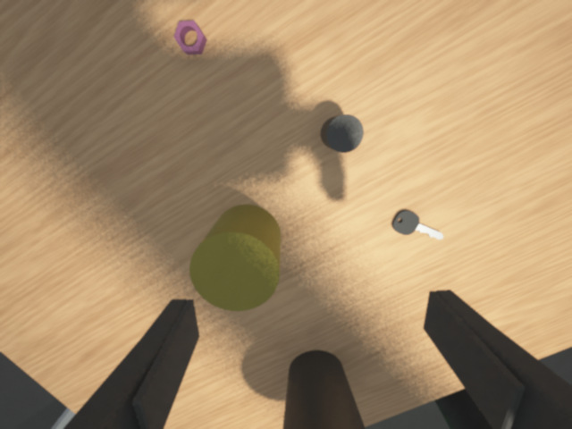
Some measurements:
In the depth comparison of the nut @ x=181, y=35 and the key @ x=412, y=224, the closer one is the nut.
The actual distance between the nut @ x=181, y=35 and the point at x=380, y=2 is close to 125 mm.
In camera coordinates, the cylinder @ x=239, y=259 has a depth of 155 mm.
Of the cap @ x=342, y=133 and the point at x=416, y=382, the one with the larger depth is the point at x=416, y=382.
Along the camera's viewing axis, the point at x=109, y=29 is 167 mm out.
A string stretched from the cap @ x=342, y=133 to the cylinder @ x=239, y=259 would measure 98 mm.
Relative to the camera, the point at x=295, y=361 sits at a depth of 248 mm.
